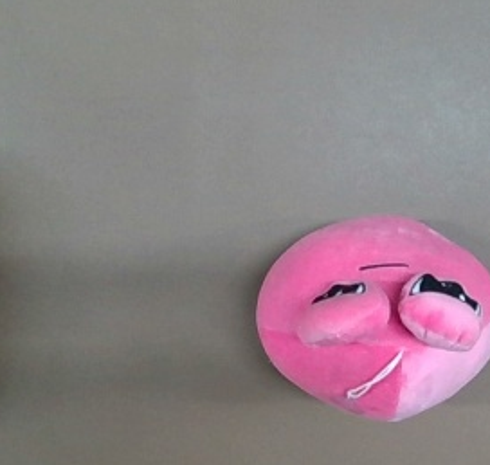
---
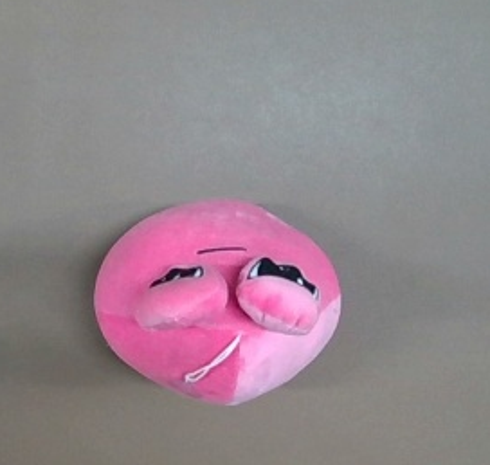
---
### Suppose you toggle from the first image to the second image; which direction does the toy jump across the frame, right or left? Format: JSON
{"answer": "left"}

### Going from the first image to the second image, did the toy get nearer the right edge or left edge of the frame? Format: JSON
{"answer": "left edge"}

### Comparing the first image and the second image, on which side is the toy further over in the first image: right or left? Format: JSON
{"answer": "right"}

